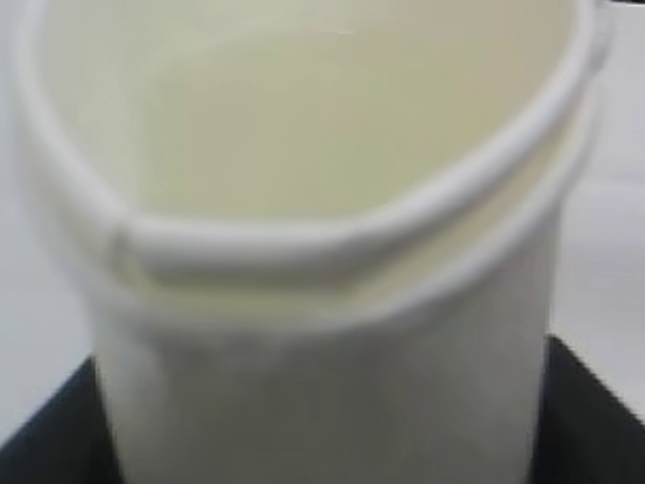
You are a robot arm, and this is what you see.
I want to know how far the surface at x=349, y=465 is from the camera.

Approx. 82 mm.

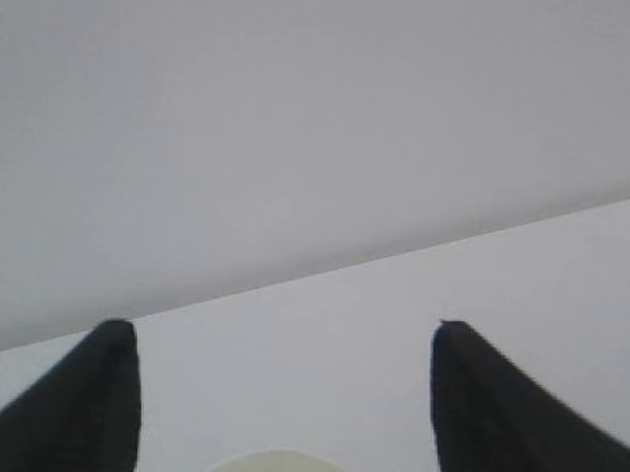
I want to know how far the surface at x=261, y=447 is from the camera.

Approx. 363 mm.

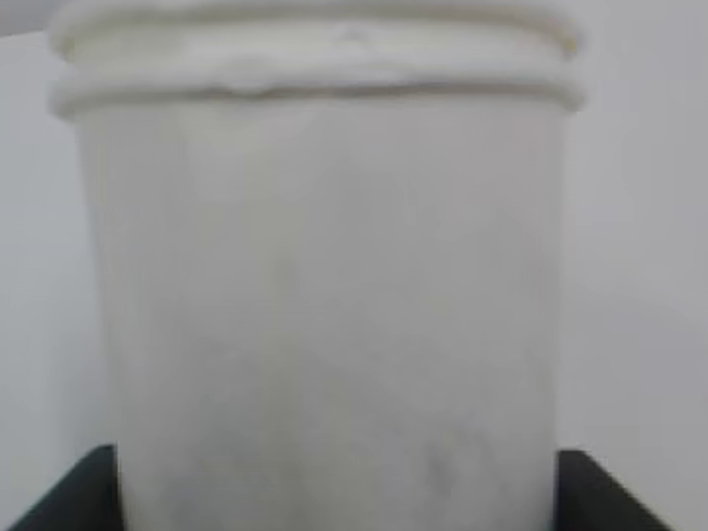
I want to know how far the surface at x=51, y=392 is from the camera.

Approx. 191 mm.

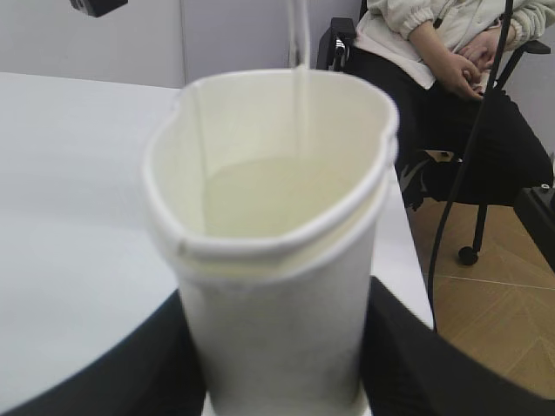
I want to know how far the surface at x=223, y=292 is from the camera.

Approx. 76 mm.

